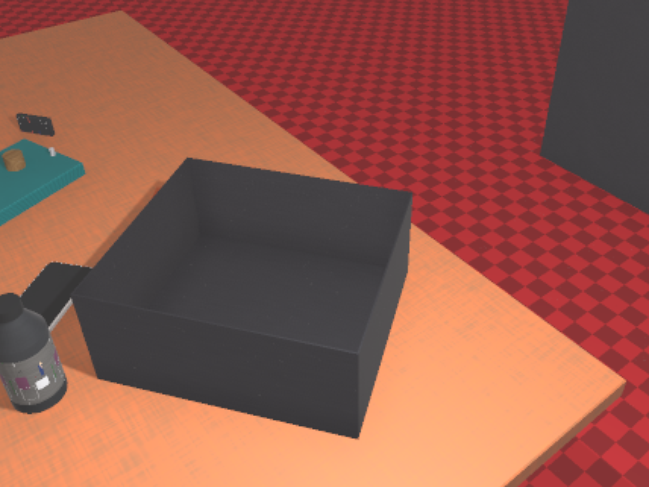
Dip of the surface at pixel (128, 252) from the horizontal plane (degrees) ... 90
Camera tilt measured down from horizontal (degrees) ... 40
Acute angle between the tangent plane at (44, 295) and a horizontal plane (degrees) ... 0
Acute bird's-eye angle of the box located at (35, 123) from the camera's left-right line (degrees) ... 17
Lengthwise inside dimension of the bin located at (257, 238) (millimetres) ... 306
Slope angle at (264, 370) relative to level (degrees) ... 90
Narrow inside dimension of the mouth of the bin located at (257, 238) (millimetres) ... 266
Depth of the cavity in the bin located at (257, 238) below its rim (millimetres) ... 132
